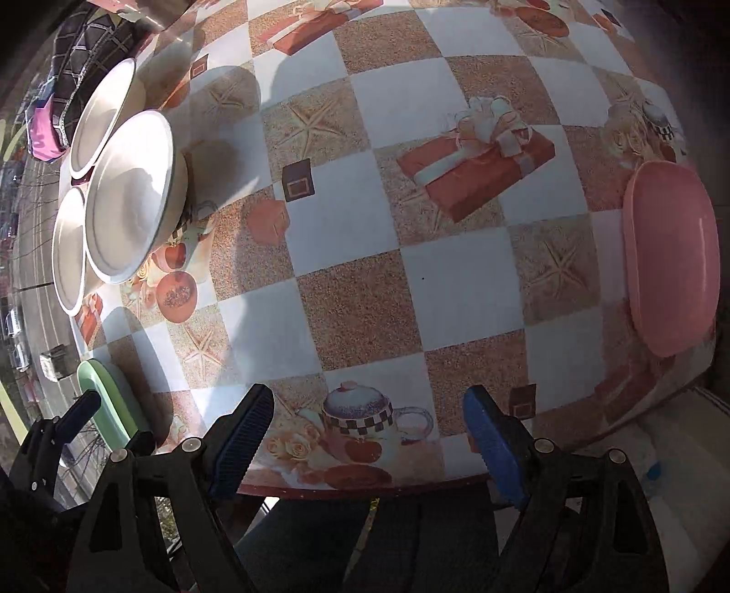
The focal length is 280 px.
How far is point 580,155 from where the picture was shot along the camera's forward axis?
5.30 inches

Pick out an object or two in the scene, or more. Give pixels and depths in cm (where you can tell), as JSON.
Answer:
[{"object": "green plates", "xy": [107, 402]}, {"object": "bench", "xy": [461, 278], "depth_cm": 16.9}]

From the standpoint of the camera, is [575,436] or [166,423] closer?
[575,436]

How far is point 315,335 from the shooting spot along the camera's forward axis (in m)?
0.192

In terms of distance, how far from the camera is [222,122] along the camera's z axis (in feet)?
0.559

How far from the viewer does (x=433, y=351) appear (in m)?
0.181

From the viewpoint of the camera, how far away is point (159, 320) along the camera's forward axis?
21.9cm

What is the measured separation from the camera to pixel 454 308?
0.173 m

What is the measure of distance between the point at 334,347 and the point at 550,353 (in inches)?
6.07

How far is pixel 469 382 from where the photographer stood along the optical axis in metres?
0.181

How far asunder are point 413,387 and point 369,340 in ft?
0.148

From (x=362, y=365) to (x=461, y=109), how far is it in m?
0.189

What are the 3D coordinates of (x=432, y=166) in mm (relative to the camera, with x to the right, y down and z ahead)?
(41, -90, 157)

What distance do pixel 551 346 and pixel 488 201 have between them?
0.353ft

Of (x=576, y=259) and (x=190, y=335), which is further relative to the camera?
(x=190, y=335)

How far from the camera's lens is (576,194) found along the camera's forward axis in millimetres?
142

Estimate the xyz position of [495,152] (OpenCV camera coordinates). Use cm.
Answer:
(8.3, -10.2, 14.7)
